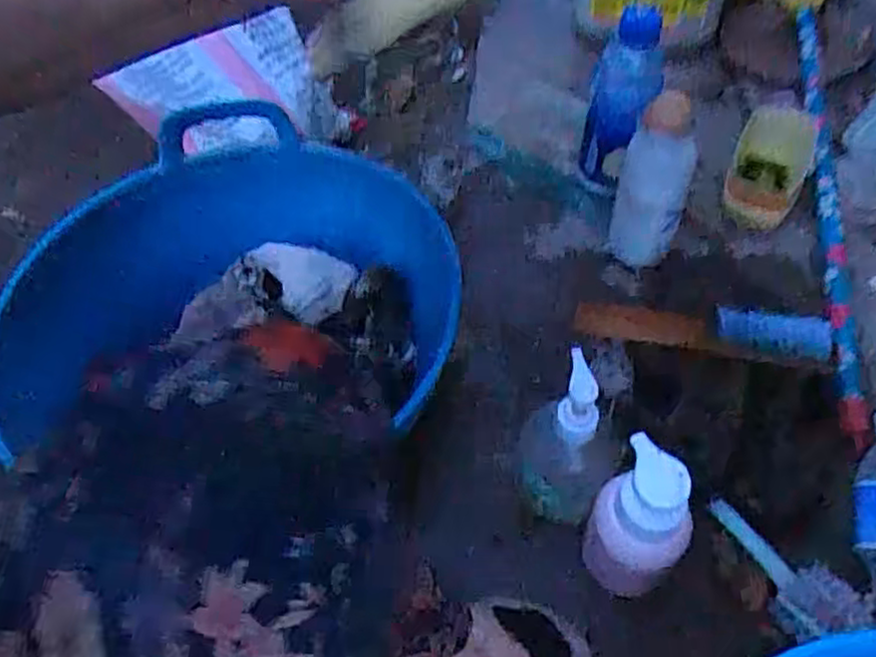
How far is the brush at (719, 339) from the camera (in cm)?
63.1
